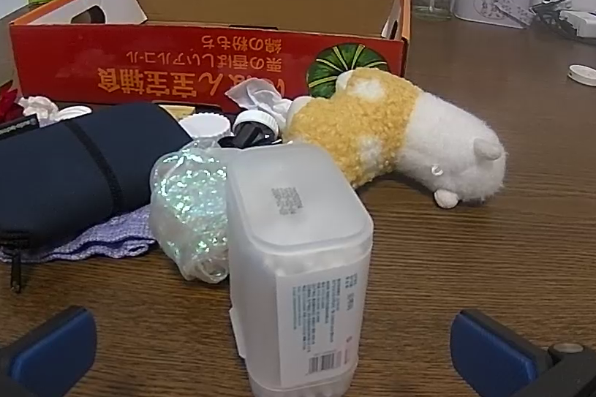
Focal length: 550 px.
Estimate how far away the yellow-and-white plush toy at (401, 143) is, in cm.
33.4
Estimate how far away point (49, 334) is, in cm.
10.5
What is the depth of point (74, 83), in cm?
43.8
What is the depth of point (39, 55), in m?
0.429
